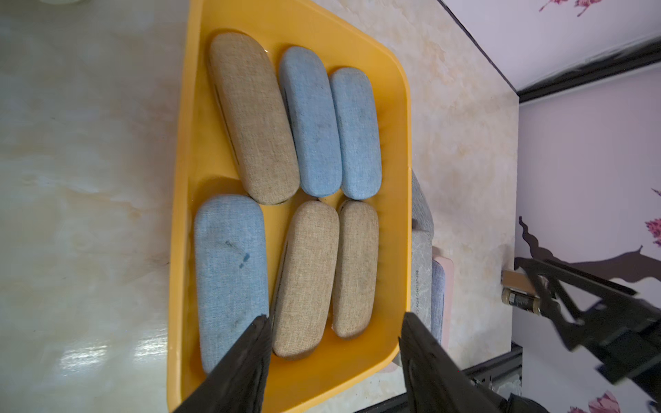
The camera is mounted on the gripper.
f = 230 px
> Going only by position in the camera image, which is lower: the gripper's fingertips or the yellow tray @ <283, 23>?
the gripper's fingertips
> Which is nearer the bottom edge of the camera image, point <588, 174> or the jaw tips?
the jaw tips
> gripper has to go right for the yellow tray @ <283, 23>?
nope
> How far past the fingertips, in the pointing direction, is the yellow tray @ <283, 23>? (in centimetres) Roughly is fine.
22
